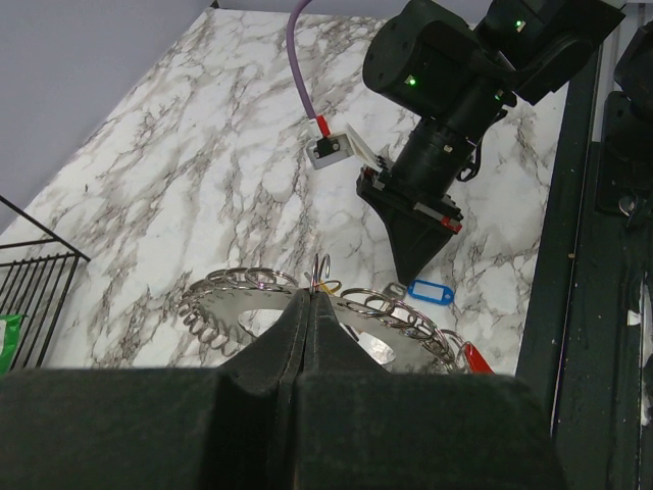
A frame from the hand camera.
| depth to the point at (66, 286) | 0.49 m |
| depth to the point at (419, 284) | 0.43 m |
| depth to the point at (553, 408) | 0.35 m |
| depth to the point at (20, 188) | 0.60 m |
| depth to the point at (571, 390) | 0.36 m |
| depth to the point at (117, 450) | 0.03 m |
| depth of the point at (496, 329) | 0.39 m |
